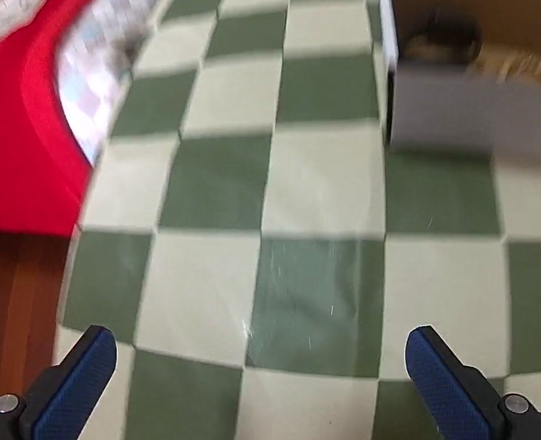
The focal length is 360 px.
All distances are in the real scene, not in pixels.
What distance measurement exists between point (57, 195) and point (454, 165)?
0.49m

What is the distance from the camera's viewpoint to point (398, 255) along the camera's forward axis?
0.19 metres

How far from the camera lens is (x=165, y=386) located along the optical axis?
0.20m

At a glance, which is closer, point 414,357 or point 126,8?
point 414,357

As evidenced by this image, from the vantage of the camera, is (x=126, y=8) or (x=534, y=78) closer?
(x=534, y=78)

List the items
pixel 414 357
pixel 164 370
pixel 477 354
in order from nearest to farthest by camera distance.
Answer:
pixel 414 357
pixel 477 354
pixel 164 370

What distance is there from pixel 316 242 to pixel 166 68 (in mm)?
226

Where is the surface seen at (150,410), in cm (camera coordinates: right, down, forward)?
(-7.5, 12.0, 19.0)

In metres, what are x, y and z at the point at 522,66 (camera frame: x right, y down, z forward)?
(0.211, -0.128, 0.219)

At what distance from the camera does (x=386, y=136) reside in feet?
0.73

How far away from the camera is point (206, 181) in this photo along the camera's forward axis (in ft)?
0.80

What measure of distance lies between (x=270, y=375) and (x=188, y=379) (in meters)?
0.05

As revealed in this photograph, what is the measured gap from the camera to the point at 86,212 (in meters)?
0.26

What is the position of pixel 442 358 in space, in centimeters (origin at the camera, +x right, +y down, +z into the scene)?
(4.9, 3.9, 8.7)

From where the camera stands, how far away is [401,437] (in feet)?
0.51

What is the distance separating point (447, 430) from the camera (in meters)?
0.07

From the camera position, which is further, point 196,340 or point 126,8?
point 126,8

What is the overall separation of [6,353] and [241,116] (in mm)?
986

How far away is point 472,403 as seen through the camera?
2.62 inches

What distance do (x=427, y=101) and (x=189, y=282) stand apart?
0.18 m

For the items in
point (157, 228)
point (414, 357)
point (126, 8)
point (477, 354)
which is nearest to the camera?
point (414, 357)

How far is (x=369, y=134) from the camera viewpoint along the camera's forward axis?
229mm

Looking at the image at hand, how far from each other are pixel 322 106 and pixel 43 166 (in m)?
0.37
